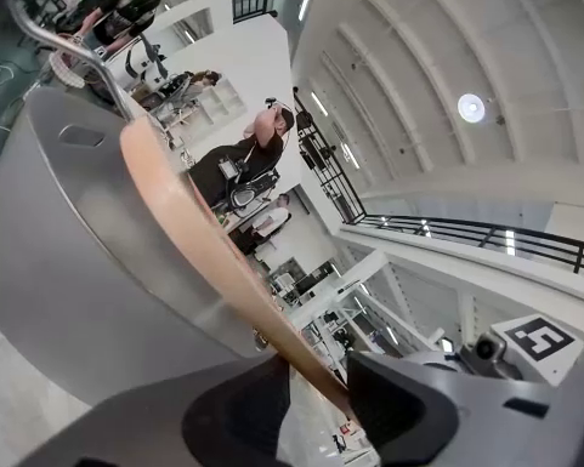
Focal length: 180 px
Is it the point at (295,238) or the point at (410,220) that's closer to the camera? the point at (410,220)
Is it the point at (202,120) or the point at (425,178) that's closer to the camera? the point at (202,120)
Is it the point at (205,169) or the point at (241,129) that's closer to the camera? the point at (205,169)
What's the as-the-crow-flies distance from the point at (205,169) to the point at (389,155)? 6.9 m
